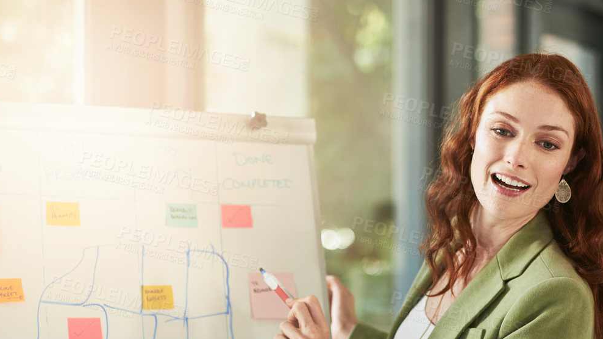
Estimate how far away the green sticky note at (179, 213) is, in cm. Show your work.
Edge pixels: (165, 215), (197, 215)
Real size ≈ 6.1 cm
Apparent size = 197 − 165 = 32 px
Focal length ≈ 770 px
Distance from the camera = focal length × real size ÷ apparent size = 770 × 6.1 ÷ 32 = 146.8 cm
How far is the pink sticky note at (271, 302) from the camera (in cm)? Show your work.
Edge pixels: (280, 273), (279, 320)
Real size ≈ 9.4 cm
Apparent size = √((280 − 279)² + (320 − 273)²) = 47 px
Distance from the camera = focal length × real size ÷ apparent size = 770 × 9.4 ÷ 47 = 154.0 cm
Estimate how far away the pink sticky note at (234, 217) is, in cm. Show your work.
Edge pixels: (220, 216), (252, 216)
Real size ≈ 6.4 cm
Apparent size = 252 − 220 = 32 px
Distance from the camera = focal length × real size ÷ apparent size = 770 × 6.4 ÷ 32 = 154.0 cm
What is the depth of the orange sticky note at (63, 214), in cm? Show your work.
Edge pixels: (46, 214), (79, 214)
Real size ≈ 6.1 cm
Apparent size = 79 − 46 = 33 px
Distance from the camera = focal length × real size ÷ apparent size = 770 × 6.1 ÷ 33 = 142.3 cm
